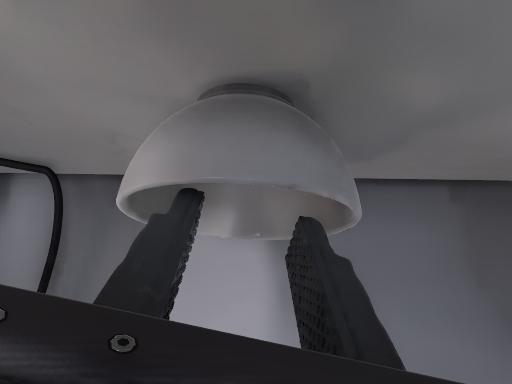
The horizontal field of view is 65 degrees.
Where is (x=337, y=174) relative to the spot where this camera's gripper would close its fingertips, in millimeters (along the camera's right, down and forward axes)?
(37, -23, -26)

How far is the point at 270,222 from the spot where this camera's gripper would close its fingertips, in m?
0.06

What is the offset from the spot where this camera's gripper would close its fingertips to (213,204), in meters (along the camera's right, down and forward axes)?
(-0.021, -0.008, 0.058)

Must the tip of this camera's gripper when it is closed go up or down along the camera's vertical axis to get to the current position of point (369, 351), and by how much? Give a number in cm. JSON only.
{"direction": "down", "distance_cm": 2.3}

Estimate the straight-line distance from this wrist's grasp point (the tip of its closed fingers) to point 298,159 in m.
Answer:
0.05

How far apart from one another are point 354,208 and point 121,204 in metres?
0.10

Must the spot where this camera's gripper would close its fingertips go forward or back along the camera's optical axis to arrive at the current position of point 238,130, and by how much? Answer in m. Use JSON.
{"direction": "back", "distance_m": 0.036}

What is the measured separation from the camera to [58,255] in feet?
1.05

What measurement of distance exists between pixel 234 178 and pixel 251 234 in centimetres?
11.1

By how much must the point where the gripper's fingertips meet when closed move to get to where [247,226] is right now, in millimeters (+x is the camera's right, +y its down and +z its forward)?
(-1, 5, 61)

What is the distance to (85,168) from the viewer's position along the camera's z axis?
0.31 metres

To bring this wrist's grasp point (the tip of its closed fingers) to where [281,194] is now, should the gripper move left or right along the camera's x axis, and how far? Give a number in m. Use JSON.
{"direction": "right", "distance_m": 0.020}

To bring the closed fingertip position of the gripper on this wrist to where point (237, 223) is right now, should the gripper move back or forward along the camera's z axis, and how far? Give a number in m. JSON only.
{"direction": "forward", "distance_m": 0.061}

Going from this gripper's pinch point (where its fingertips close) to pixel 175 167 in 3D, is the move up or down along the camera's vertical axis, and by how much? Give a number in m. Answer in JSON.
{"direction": "up", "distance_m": 0.025}

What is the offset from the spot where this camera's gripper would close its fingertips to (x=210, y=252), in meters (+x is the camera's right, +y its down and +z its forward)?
(-0.031, 0.031, 0.126)

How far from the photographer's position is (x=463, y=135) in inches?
8.96

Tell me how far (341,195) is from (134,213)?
105 mm

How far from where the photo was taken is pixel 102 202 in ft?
1.09

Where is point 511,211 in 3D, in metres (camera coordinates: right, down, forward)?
(0.193, 0.015, 0.301)

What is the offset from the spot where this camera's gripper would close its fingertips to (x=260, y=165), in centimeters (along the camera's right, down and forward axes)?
(0.6, -2.6, -4.3)
